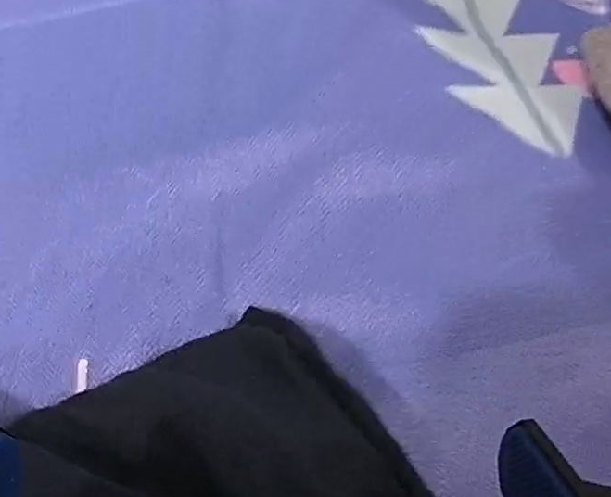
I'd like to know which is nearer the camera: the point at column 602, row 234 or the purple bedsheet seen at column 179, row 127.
Closer: the point at column 602, row 234
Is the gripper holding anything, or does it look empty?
The gripper's tips are at the bottom edge near a dark cloth, but it isn't clear whether they are holding it.
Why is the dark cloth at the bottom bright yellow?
It isn't yellow; it's black.
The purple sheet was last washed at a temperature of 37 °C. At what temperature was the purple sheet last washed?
37 °C
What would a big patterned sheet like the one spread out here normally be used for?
It is normally used to cover a surface such as a bed.
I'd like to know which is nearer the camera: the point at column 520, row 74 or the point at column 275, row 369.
The nearer one is the point at column 275, row 369.
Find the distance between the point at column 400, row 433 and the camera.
Its depth is about 18.0 cm.
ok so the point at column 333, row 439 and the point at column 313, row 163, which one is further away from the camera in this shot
That's the point at column 313, row 163.
